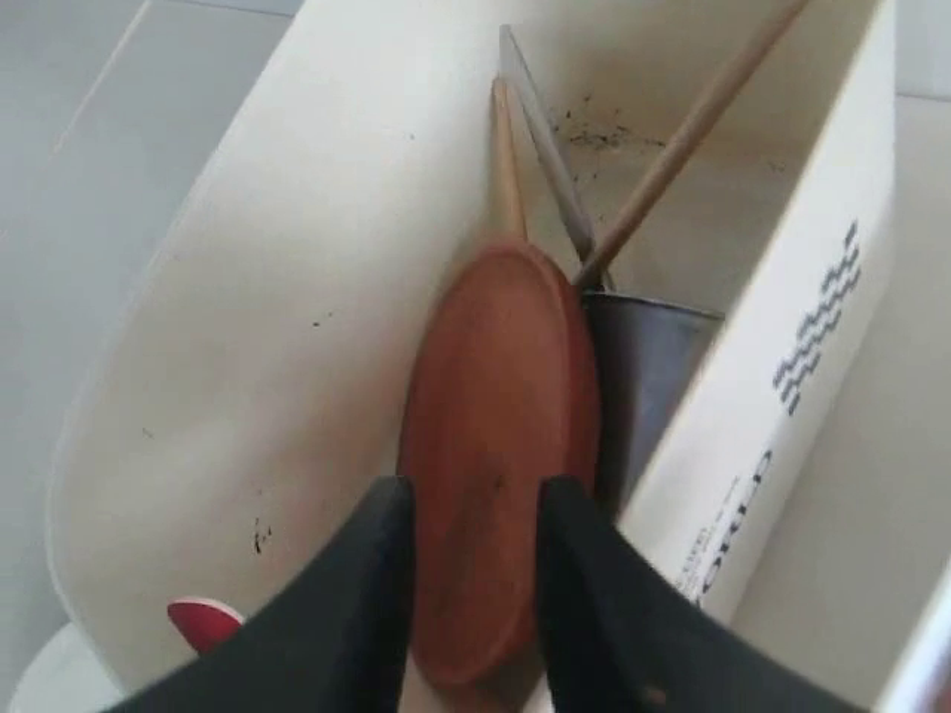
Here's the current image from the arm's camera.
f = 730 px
1. Which side would I find the steel cup at (654, 373) on relative to my fingers, left or right?
Right
2. Is the separation between the wooden plate at (498, 447) and the tool tip below 20 centimetres?
Yes
3. Distance and direction, both horizontal and vertical, from the gripper's aim to the chopsticks at (691, 134)?
Right 8.6 centimetres and up 4.4 centimetres
4. how far in front of the tool tip is the chopsticks at (691, 134), along the approach
Around 19.3 centimetres
5. How far forward must the end effector still travel before its fingertips draw even with the steel cup at (654, 373)?
Around 8.9 centimetres
